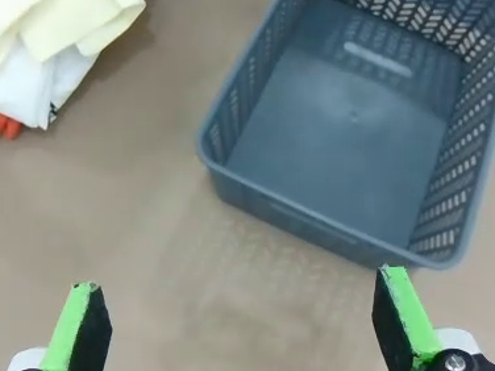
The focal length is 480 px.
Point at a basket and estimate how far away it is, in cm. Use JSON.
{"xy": [348, 132], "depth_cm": 49.8}
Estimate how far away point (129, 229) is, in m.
0.453
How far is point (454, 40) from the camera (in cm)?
52.2
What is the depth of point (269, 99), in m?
0.503
